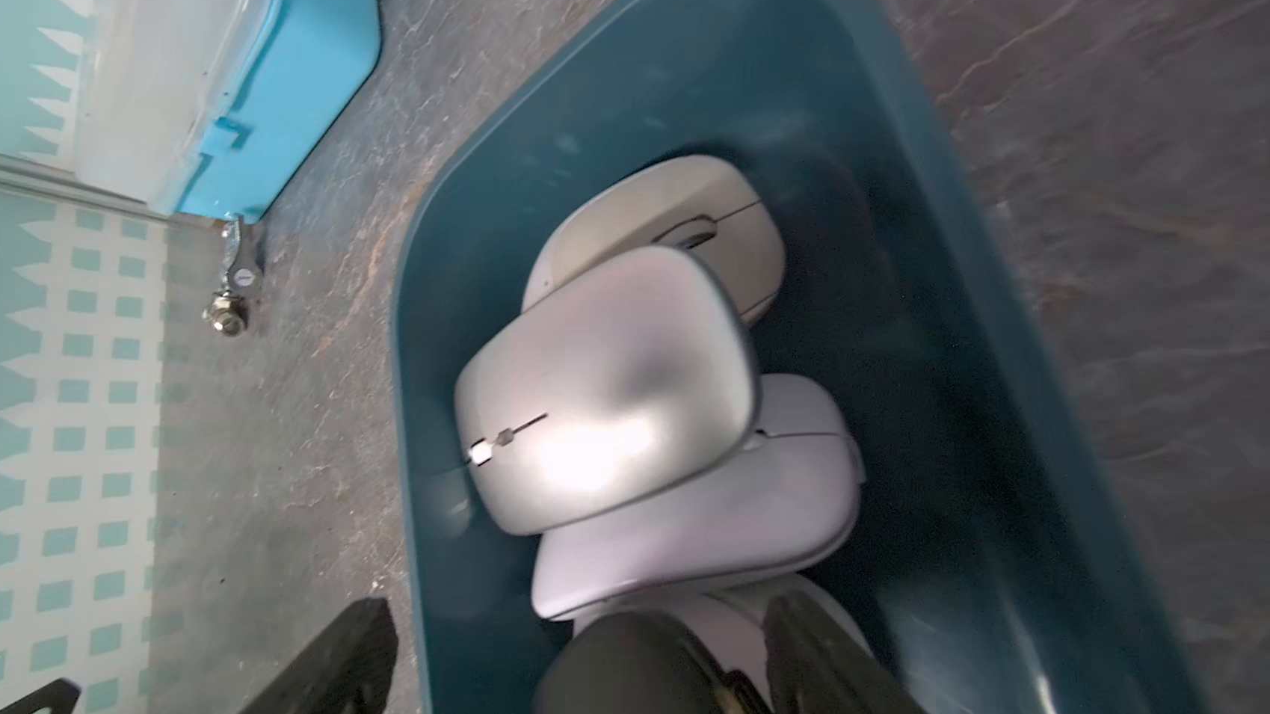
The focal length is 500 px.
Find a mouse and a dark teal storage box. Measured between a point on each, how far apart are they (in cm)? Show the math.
Mouse: at (691, 205), depth ≈ 15.1 cm
Dark teal storage box: at (746, 61), depth ≈ 13.5 cm
Offset across the image ≈ 3.4 cm
Depth offset = 15.1 - 13.5 = 1.6 cm
Total distance = sqrt(offset across the image^2 + depth offset^2) = sqrt(3.4^2 + 1.6^2) = 3.8 cm
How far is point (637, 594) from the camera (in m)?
0.130
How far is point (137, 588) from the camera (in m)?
0.674
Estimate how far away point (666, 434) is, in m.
0.114
